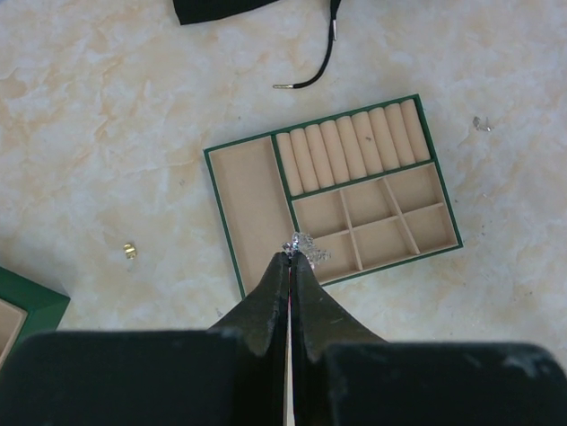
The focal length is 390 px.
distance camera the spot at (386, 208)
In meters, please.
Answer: Approx. 0.384 meters
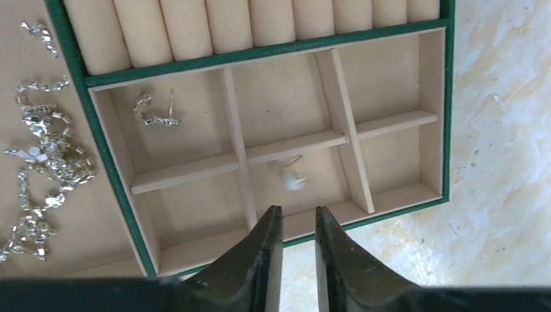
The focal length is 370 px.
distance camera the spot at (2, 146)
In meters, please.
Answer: Approx. 0.149 meters
